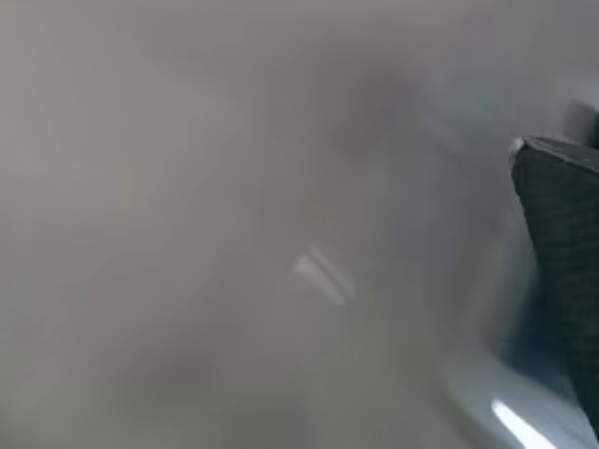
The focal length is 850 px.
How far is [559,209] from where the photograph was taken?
0.318ft

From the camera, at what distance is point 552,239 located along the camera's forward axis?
3.90 inches

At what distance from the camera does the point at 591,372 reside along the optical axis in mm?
91

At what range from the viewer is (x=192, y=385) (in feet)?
0.567

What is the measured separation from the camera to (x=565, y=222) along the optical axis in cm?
9.6
